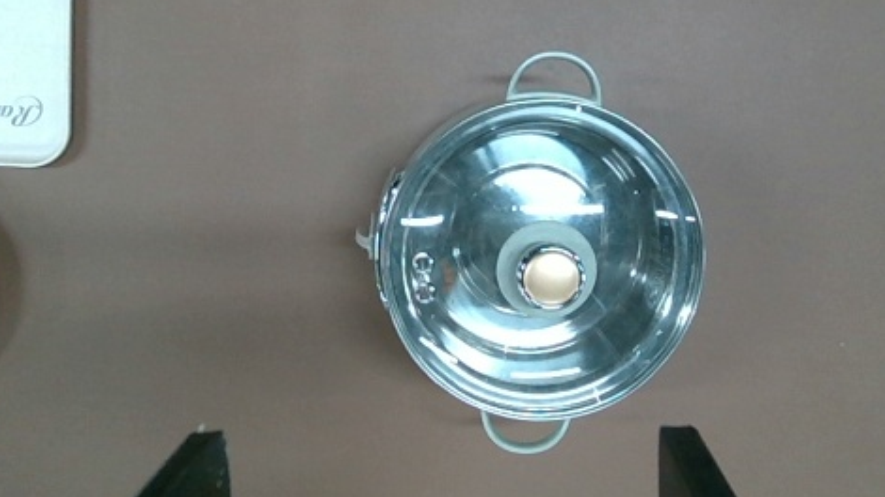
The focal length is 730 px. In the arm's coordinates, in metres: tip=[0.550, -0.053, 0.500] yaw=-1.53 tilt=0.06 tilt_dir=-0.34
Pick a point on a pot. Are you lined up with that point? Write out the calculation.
Pot: pixel (535, 247)
Where the gripper would land: (462, 217)
Gap right in the picture ~ 0.052 m
Gap up in the picture ~ -0.008 m
Picture right, in the arm's axes = (cos(yaw), sin(yaw)) = (cos(-1.53), sin(-1.53)) = (0.041, -0.999)
Picture up, in the arm's axes = (-sin(yaw), cos(yaw)) = (0.999, 0.041)
Move = gap right * picture right + gap up * picture up = 0.052 * (0.041, -0.999) + (-0.008) * (0.999, 0.041) = (-0.006, -0.052) m
Goal = tip + move = (0.550, -0.053) + (-0.006, -0.052) = (0.544, -0.105) m
Distance to move = sqrt((-0.006)**2 + (-0.052)**2) = 0.052 m
Lined up (within 0.02 m)? 0.052 >= 0.02, so no
